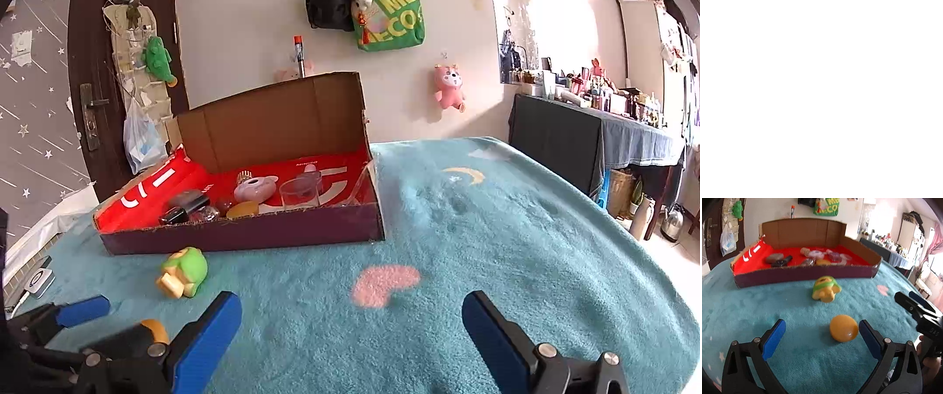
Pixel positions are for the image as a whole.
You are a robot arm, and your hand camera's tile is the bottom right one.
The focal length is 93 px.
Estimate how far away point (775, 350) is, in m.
0.09
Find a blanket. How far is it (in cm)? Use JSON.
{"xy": [747, 306], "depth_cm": 12.2}
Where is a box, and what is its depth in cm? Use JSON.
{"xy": [806, 273], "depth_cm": 17.2}
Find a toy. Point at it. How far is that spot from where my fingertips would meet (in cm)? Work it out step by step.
Where the fingertips would meet: pixel (821, 318), depth ≈ 13.1 cm
Toy: pixel (826, 289), depth ≈ 13.5 cm
Ahead = object depth - fingertip depth = 13.5 - 13.1 = 0.4 cm
Right of the fingertips ≈ 0.7 cm
Down from the fingertips ≈ -4.2 cm
Straight-line distance = √(ahead² + right² + down²) = √(0.4² + 0.7² + (-4.2)²) = 4.3 cm
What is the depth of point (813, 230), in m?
0.32
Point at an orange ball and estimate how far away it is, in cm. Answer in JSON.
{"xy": [843, 328], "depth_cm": 9.9}
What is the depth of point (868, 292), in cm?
19.0
